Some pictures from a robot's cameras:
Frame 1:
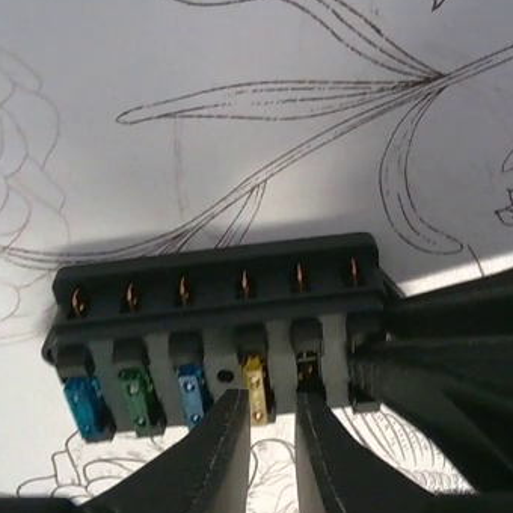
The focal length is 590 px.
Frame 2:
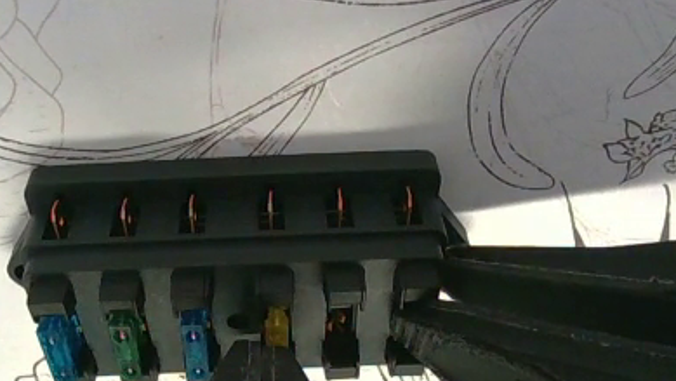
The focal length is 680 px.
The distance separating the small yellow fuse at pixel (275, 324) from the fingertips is one centimetre.
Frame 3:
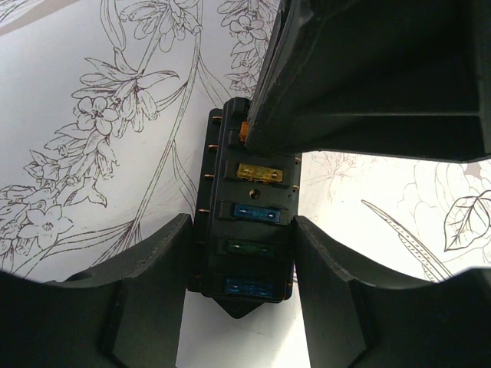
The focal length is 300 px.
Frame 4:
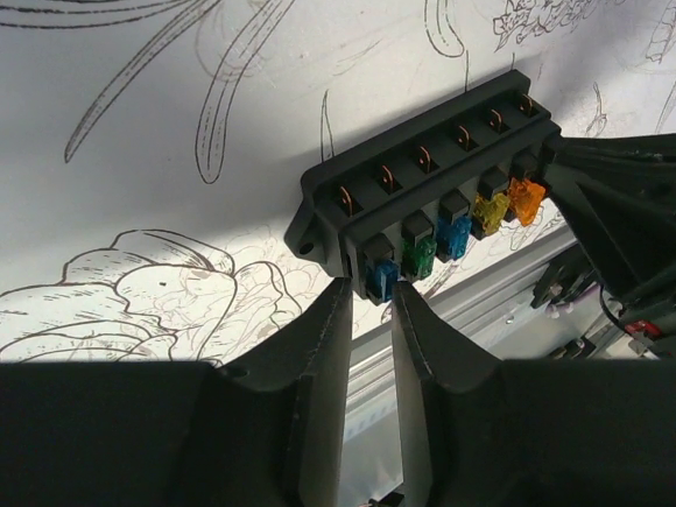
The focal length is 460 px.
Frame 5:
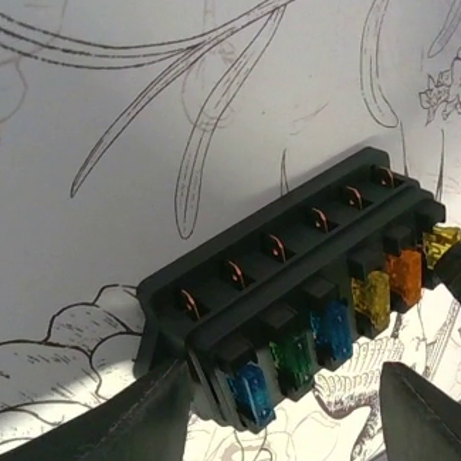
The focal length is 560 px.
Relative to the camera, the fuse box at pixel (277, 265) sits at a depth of fifteen centimetres.
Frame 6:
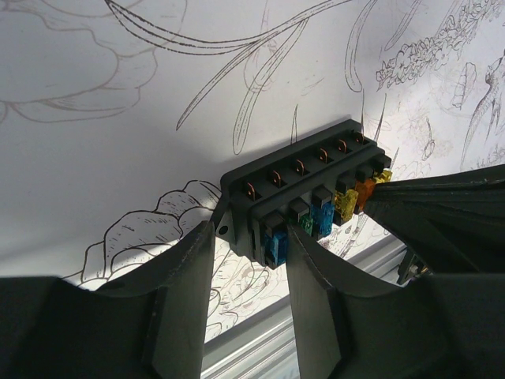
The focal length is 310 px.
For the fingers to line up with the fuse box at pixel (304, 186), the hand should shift three centimetres right.
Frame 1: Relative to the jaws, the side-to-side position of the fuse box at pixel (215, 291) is one centimetre left.
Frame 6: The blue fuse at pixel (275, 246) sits two centimetres from the gripper's fingertips.
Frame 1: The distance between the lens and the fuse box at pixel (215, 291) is sixteen centimetres.
